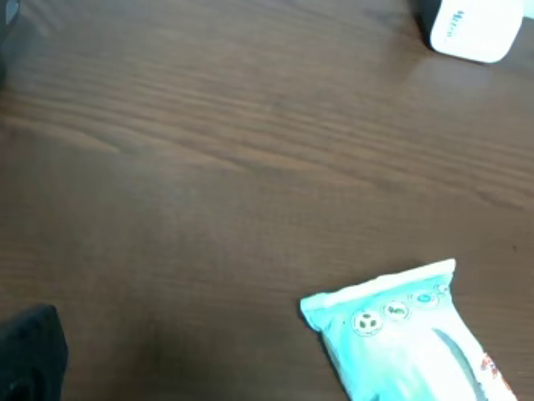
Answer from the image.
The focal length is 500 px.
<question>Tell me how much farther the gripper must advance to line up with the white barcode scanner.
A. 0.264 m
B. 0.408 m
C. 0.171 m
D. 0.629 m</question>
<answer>B</answer>
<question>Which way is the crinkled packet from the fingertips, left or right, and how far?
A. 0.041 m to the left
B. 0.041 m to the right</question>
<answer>B</answer>
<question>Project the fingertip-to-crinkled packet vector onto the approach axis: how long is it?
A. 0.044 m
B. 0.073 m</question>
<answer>B</answer>
